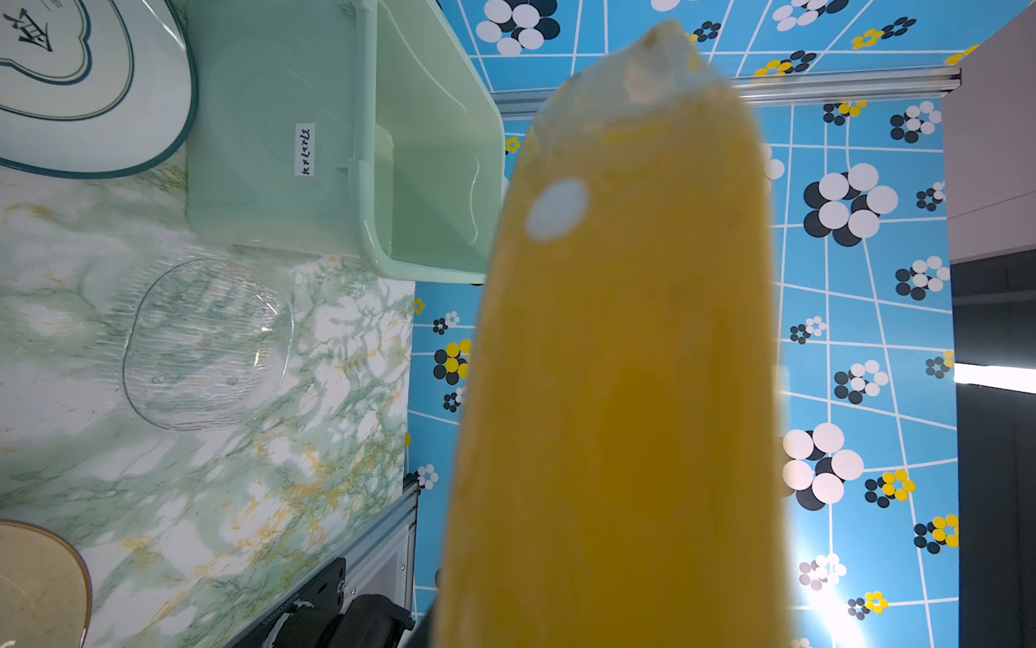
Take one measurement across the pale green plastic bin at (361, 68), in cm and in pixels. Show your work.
True size ≈ 36.1 cm
Edges: (188, 140), (503, 141)
Size in pixels = √((503 − 188)² + (141 − 140)²) = 315 px
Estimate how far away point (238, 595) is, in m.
0.377
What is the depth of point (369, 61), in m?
0.259
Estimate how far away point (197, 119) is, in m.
0.304
